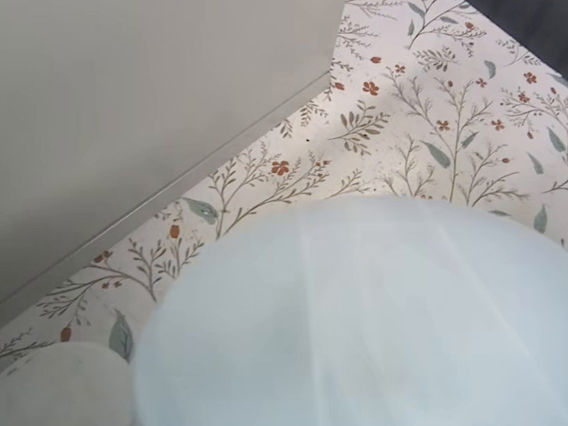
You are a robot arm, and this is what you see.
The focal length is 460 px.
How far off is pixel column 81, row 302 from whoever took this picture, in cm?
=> About 33.3 cm.
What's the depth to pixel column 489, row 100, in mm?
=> About 453 mm.
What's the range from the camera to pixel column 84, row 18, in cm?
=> About 21.1 cm.
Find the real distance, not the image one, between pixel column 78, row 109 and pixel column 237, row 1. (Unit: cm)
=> About 9.9 cm.
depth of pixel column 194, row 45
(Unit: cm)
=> About 27.1 cm.
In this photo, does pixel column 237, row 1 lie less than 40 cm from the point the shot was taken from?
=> Yes.
